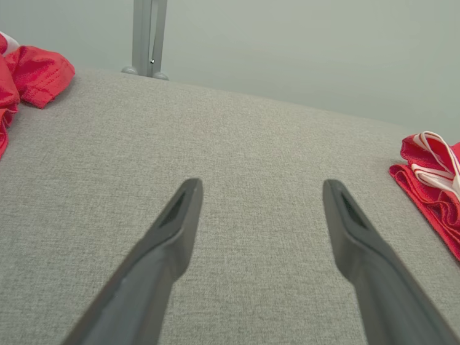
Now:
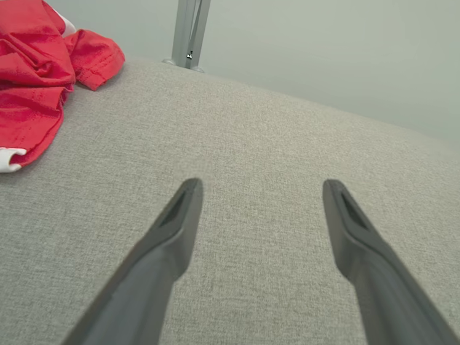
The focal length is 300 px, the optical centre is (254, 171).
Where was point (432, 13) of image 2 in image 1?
[387, 4]
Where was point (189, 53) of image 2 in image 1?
[153, 58]
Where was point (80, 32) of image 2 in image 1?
[22, 48]
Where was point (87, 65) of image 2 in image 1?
[31, 82]
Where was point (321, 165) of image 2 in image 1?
[283, 165]
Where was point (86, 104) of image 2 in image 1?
[33, 124]
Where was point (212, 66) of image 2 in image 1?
[176, 72]
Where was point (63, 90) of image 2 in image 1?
[5, 111]
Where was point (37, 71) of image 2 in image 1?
out of view
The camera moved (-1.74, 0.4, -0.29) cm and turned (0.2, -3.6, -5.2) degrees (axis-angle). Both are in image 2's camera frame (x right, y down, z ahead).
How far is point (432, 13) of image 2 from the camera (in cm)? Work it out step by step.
In image 1: (387, 4)
Lens distortion: small
Without the rotation = (387, 4) rotated by (-0.2, 3.6, 5.2) degrees = (425, 14)
Shift in x = 425 − 432 = -7 px, too small to triangulate
Depth by eye ≈ 63.3 cm
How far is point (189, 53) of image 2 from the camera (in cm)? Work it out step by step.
In image 1: (153, 58)
Lens distortion: small
Without the rotation = (153, 58) rotated by (-0.2, 3.6, 5.2) degrees = (184, 54)
Shift in x = 184 − 189 = -5 px, too small to triangulate
Depth by eye ≈ 68.8 cm
